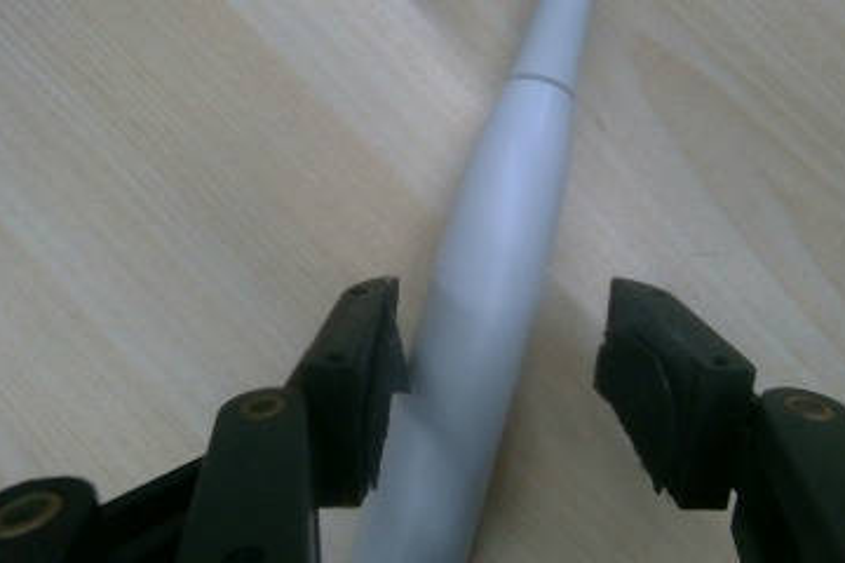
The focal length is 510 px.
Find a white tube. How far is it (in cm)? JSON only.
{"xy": [475, 329], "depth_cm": 11.3}
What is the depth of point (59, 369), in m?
0.13
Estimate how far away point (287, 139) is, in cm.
12.9
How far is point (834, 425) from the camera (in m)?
0.06
